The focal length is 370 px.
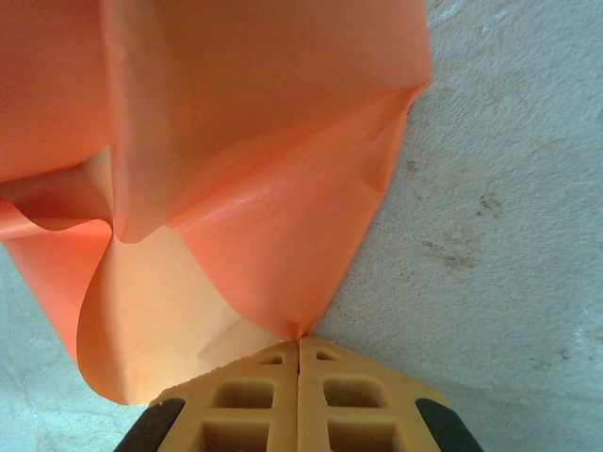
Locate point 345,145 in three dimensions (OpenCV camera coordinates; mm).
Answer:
(9, -16, 75)

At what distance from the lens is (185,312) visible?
0.338 ft

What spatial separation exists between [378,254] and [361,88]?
0.035 metres

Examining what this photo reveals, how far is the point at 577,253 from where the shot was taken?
0.067 m

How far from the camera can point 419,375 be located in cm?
8.4

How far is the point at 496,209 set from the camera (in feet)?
0.232

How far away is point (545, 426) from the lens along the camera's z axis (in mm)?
77

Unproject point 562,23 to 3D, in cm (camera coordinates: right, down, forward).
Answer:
(4.3, -3.3, 6.1)

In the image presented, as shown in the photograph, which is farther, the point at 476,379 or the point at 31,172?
the point at 31,172

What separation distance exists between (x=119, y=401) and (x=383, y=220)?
0.095 m

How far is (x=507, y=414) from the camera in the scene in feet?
0.259

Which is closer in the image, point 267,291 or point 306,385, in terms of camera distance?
point 306,385

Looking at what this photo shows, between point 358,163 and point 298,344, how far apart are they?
4.5 cm

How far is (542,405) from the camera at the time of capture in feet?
0.249

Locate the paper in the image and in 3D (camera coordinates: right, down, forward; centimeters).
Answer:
(254, 113), at (-0.8, -2.0, 6.8)

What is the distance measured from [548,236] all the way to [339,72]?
0.049 meters

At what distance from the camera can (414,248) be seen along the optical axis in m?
0.078
